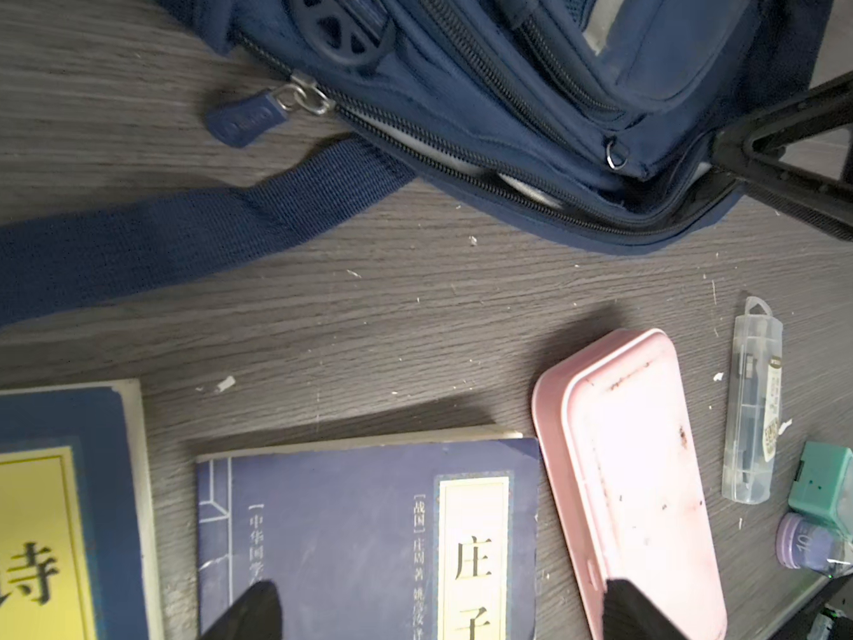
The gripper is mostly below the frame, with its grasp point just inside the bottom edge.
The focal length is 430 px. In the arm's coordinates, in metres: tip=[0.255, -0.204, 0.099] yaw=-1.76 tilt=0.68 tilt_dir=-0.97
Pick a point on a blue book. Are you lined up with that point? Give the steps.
Blue book: at (360, 595)
Where the gripper would land if lowered vertically: (331, 512)
Offset right in the image: about 0.011 m
Offset up in the image: about -0.032 m
Image right, in the arm's axes = (cos(yaw), sin(yaw)) = (cos(-1.76), sin(-1.76)) = (-0.188, -0.982)
Image up, in the arm's axes = (-sin(yaw), cos(yaw)) = (0.982, -0.188)
Move = offset right * image right + offset up * image up = 0.011 * (-0.188, -0.982) + (-0.032) * (0.982, -0.188) = (-0.033, -0.005) m
Target = tip + move = (0.255, -0.204) + (-0.033, -0.005) = (0.222, -0.209) m
Length of the move = sqrt((-0.033)^2 + (-0.005)^2) = 0.033 m
Lined up (within 0.02 m)? 0.033 >= 0.02, so no
